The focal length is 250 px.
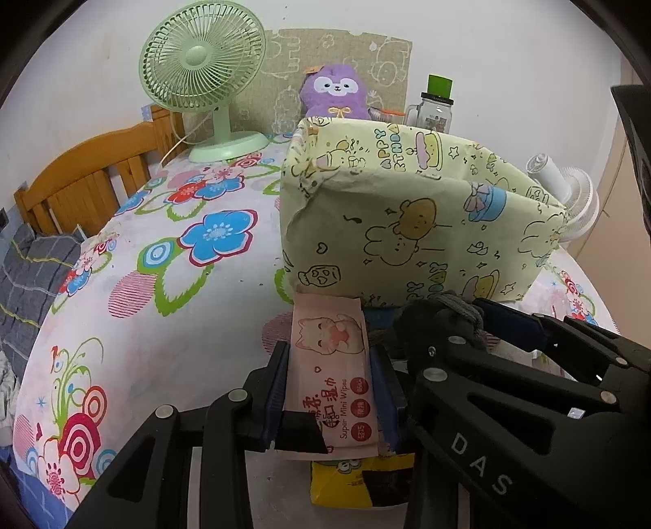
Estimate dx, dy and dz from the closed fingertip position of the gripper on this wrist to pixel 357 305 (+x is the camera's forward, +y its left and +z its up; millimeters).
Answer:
(12, -17, 23)

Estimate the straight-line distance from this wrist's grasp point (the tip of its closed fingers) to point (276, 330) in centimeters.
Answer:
4.3

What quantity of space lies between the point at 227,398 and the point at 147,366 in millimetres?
109

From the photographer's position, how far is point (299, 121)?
0.508 m

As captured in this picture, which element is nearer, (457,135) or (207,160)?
(207,160)

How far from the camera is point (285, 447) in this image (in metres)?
0.080

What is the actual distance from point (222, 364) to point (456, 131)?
2.457ft

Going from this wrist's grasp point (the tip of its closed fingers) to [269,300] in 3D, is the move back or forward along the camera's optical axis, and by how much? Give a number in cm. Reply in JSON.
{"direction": "forward", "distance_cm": 4.4}

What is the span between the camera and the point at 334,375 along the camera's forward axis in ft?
0.346

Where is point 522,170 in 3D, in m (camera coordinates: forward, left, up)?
(0.603, -0.670, 0.393)

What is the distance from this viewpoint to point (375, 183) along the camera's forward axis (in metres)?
0.097

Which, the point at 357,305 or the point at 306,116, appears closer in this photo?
the point at 357,305

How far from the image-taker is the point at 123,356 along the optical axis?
132 millimetres

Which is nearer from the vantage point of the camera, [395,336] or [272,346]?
[395,336]

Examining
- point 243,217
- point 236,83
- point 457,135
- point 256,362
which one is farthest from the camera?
point 457,135

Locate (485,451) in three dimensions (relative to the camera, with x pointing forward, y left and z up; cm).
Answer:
(3.5, -3.2, -3.4)

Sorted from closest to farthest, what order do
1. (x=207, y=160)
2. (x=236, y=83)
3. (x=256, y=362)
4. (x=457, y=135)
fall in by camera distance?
(x=256, y=362) → (x=236, y=83) → (x=207, y=160) → (x=457, y=135)

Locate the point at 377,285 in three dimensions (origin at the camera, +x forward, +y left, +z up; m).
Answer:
(0.145, -0.029, 0.000)

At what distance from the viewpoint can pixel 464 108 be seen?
1.571ft

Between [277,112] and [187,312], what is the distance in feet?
1.772

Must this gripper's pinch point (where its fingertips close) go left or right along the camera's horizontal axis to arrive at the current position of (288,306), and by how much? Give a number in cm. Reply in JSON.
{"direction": "left", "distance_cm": 2.7}

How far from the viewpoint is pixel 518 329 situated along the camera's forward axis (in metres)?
0.107

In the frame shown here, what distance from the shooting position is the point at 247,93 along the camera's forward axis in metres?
0.440

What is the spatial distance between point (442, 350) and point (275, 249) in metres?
0.168

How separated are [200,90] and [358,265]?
0.388m

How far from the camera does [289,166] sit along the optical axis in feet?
0.326

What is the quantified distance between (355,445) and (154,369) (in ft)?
0.439
